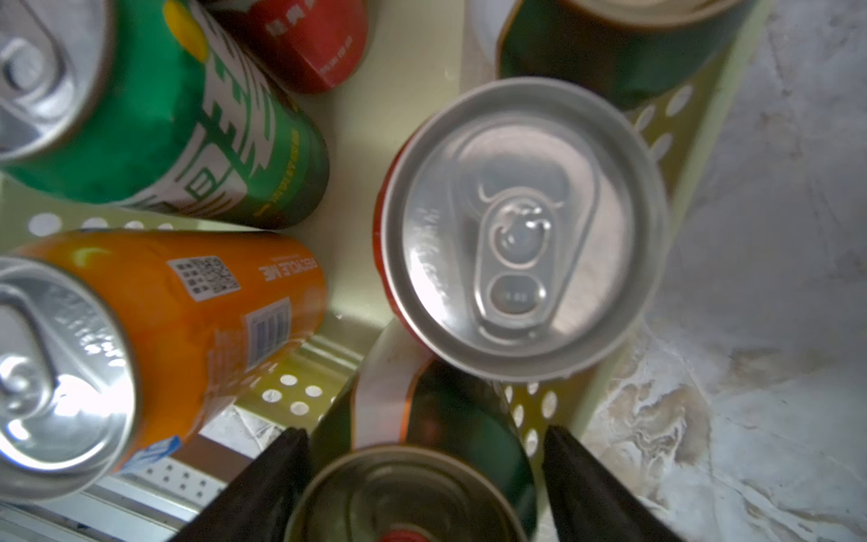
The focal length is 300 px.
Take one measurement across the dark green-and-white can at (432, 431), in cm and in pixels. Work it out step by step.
True size ≈ 5.3 cm
Opposite edges: (314, 431), (516, 431)
Apparent size = 516 - 314 = 202 px
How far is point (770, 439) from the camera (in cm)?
17.3
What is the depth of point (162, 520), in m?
0.206
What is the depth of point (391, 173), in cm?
6.0
